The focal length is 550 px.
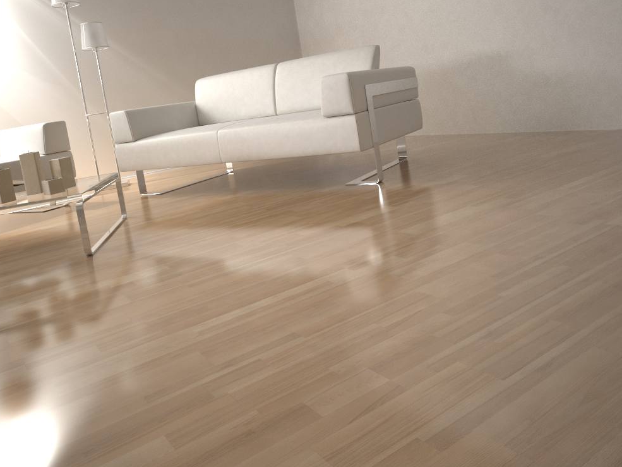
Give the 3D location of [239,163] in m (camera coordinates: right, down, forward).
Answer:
(-0.62, -0.60, 4.73)

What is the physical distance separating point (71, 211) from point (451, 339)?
119 inches

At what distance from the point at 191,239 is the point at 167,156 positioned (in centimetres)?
124

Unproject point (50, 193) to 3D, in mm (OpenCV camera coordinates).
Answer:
(-1088, -170, 2322)

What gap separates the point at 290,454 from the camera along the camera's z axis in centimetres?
85

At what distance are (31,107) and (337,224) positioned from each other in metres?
3.58

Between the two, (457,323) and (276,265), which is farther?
(276,265)

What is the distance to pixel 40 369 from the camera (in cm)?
127

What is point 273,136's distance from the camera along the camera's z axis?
2.88 meters

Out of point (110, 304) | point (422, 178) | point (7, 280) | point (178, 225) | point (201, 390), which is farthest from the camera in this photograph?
point (422, 178)

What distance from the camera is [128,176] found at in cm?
504

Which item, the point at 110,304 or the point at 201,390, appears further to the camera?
the point at 110,304

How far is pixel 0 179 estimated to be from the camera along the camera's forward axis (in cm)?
226

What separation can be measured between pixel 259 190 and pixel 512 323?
2205 mm

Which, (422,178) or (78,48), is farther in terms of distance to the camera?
(78,48)

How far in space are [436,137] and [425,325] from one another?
3451mm

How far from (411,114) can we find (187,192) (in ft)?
4.91

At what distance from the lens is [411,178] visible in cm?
280

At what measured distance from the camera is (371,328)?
3.94 feet

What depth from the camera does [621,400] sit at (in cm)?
84

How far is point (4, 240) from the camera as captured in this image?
289cm

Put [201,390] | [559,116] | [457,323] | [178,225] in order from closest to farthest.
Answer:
[201,390] < [457,323] < [178,225] < [559,116]

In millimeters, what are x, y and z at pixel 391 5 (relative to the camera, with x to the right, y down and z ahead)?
(705, -1968, 4564)
